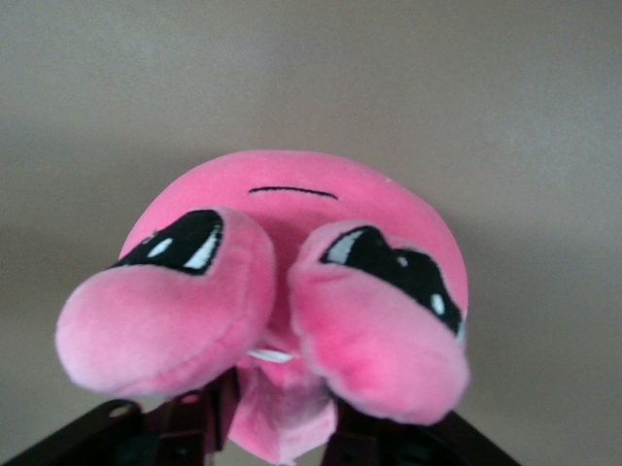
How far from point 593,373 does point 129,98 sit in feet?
1.281

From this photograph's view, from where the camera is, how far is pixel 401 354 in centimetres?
8.2

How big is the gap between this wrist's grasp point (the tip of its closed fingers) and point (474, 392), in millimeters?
198

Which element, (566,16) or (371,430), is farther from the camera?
(566,16)

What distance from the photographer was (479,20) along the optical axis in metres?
0.230

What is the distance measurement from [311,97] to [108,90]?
0.133 metres

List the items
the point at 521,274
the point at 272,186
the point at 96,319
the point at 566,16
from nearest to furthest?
the point at 96,319, the point at 272,186, the point at 566,16, the point at 521,274

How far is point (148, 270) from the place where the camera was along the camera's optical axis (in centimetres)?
9.0

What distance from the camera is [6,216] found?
0.874 feet

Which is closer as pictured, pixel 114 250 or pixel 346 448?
pixel 346 448

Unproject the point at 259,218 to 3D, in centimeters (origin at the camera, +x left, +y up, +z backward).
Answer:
(2.3, 0.7, -16.1)

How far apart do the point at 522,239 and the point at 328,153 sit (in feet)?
0.488

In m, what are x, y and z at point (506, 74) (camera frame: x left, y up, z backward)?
(-0.123, 0.102, -0.237)

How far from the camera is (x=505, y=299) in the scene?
273 mm

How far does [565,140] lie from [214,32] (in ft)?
0.779

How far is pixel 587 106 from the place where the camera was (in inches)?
9.46

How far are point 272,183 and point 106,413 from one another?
107 millimetres

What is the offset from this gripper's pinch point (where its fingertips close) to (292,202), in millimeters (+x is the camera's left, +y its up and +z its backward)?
(-1, 74, -1)

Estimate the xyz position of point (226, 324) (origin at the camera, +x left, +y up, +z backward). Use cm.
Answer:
(2.0, -2.1, -8.8)

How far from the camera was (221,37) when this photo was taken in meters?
0.235

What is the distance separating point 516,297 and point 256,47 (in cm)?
25.0

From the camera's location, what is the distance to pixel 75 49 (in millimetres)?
238

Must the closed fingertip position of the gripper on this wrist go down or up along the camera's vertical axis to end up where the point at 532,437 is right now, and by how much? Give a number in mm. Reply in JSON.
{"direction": "down", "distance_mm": 104}

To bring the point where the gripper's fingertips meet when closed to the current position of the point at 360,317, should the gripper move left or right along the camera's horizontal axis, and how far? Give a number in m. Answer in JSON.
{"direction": "right", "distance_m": 0.021}

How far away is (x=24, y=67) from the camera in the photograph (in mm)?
242

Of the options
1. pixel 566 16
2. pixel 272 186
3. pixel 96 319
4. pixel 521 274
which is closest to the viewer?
pixel 96 319
